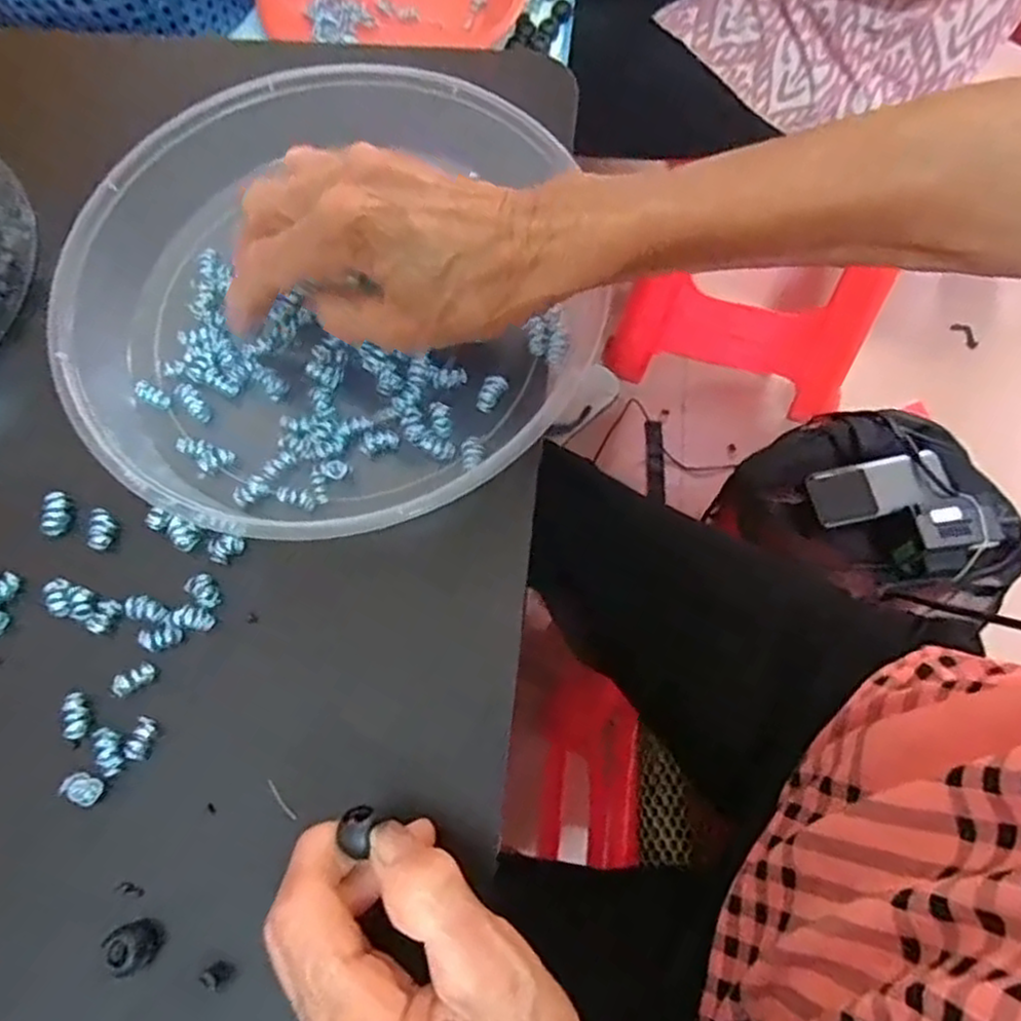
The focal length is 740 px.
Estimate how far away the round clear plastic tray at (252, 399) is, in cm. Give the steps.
Opposite edges: (46, 302), (609, 302)
Real size ≈ 25.5 cm
Size in pixels = 609 − 46 = 563 px
Depth = focal length × real size ÷ size in pixels = 740 × 25.5 ÷ 563 = 33.5 cm
